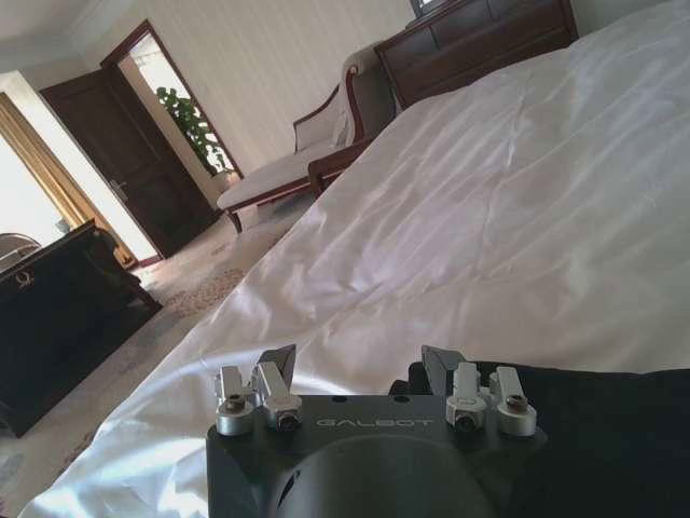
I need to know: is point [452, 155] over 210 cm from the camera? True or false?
false

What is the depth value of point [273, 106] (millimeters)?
3993 mm

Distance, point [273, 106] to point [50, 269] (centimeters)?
235.1 cm

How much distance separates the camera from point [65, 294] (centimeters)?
277.0 cm

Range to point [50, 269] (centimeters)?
268.2 cm

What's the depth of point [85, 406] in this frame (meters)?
2.402 m

